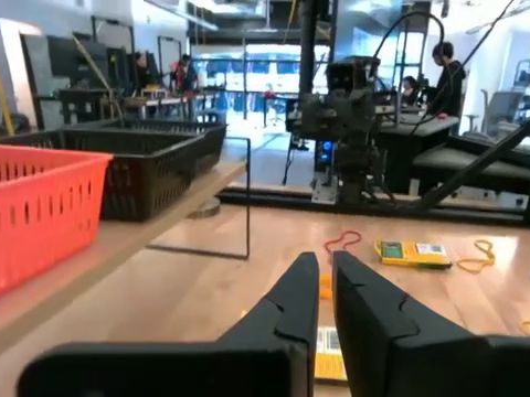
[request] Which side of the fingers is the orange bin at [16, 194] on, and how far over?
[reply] 0.134 m left
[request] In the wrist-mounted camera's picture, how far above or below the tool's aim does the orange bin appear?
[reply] 0.004 m up
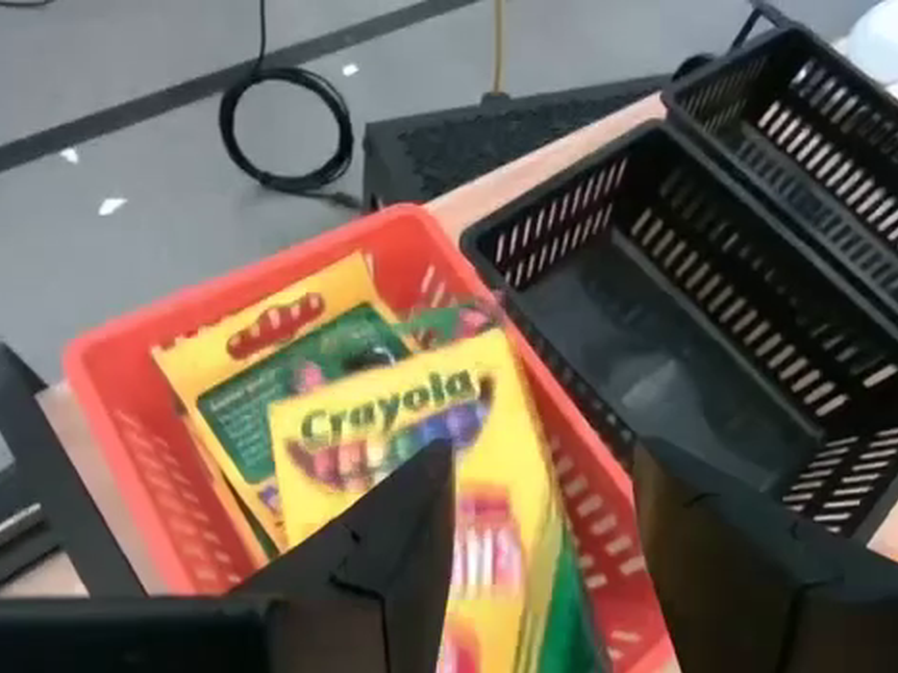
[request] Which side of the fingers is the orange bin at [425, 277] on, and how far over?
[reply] 0.029 m left
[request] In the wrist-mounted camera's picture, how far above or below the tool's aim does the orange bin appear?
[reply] 0.007 m up
